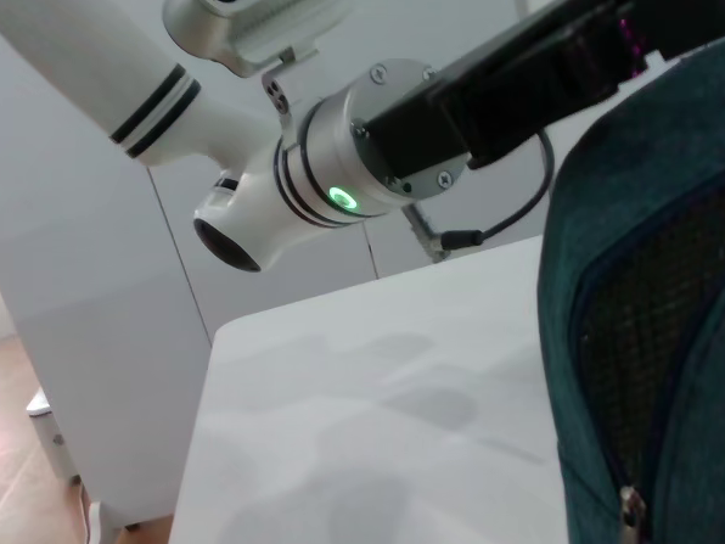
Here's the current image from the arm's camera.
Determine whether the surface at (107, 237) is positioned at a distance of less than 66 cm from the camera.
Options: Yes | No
No
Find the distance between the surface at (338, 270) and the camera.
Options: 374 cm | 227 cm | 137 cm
137 cm
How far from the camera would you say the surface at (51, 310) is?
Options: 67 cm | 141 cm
141 cm
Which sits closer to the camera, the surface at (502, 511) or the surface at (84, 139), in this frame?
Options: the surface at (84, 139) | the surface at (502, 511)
the surface at (502, 511)
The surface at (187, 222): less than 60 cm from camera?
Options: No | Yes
No
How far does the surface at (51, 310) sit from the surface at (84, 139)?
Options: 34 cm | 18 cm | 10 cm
34 cm
